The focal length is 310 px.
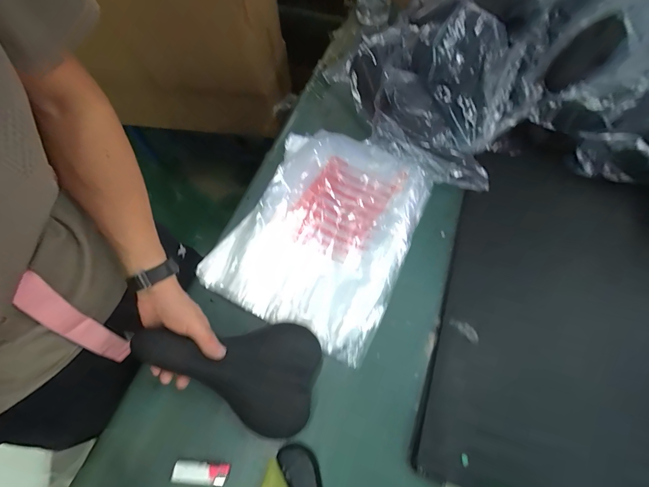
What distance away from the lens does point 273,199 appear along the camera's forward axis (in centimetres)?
60.1

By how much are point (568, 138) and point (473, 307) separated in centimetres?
39.1

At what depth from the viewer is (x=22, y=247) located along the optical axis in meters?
0.263

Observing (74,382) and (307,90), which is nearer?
(74,382)

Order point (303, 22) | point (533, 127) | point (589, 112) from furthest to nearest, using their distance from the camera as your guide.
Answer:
point (303, 22) > point (533, 127) > point (589, 112)

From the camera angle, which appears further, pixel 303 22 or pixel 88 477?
pixel 303 22

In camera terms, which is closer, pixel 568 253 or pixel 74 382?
pixel 74 382

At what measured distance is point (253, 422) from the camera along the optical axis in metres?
0.431

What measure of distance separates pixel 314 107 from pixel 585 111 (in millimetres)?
586

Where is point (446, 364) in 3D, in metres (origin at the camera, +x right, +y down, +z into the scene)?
(0.199, 0.197, 0.499)

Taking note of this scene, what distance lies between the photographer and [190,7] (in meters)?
0.763

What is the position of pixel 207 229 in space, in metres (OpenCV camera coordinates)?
(-0.593, -0.069, 1.549)

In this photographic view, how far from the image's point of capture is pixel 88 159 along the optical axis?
34.0 cm

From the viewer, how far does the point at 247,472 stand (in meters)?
0.440

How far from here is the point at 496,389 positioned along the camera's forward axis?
46.3 cm

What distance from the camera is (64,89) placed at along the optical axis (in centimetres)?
31.3

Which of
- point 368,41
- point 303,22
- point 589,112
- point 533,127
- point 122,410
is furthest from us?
point 303,22

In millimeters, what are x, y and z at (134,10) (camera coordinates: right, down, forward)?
(-486, -596, 785)

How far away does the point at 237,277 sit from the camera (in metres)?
0.575

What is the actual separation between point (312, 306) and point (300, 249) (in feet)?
0.380

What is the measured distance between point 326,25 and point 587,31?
0.799 meters

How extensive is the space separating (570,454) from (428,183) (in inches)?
19.58

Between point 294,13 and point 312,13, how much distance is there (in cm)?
7.1
